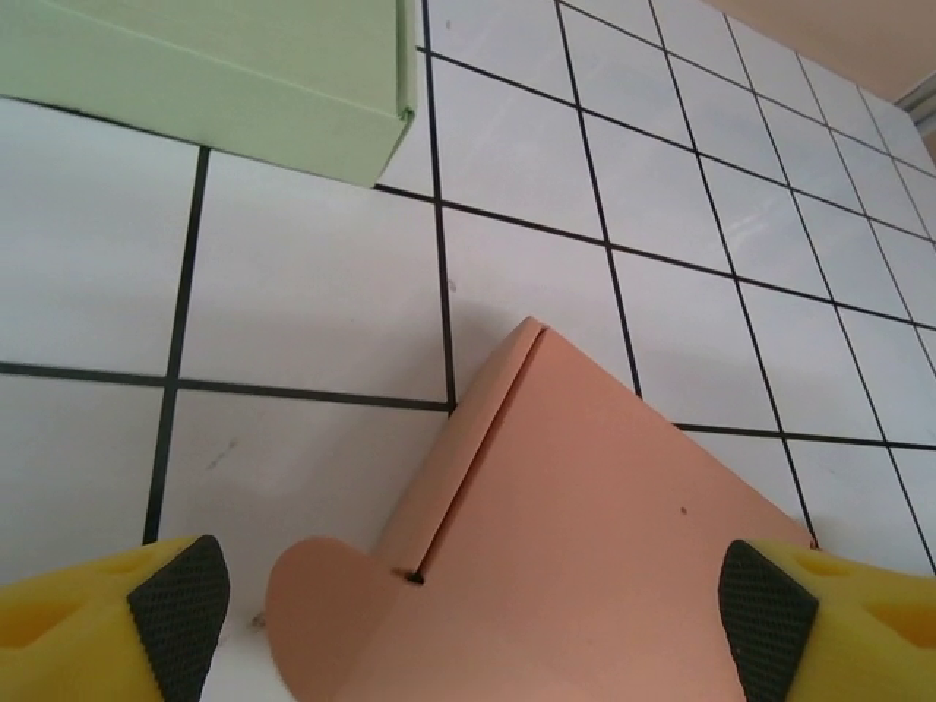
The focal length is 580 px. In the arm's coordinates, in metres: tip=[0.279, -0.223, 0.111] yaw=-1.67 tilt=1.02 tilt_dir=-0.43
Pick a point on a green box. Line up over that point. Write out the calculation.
Green box: at (297, 84)
Spot straight below the gripper: (338, 598)
Gap right in the picture: about -0.037 m
Gap up in the picture: about 0.167 m
Picture right, in the arm's axes = (cos(yaw), sin(yaw)) = (cos(-1.67), sin(-1.67)) = (-0.099, -0.995)
Picture up, in the arm's axes = (-sin(yaw), cos(yaw)) = (0.995, -0.099)
Move = gap right * picture right + gap up * picture up = -0.037 * (-0.099, -0.995) + 0.167 * (0.995, -0.099) = (0.170, 0.020) m
New position = tip + move = (0.279, -0.223) + (0.170, 0.020) = (0.449, -0.203) m
Distance to move = sqrt(0.170^2 + 0.020^2) = 0.171 m
Lined up already (within 0.02 m)? 0.171 >= 0.02, so no
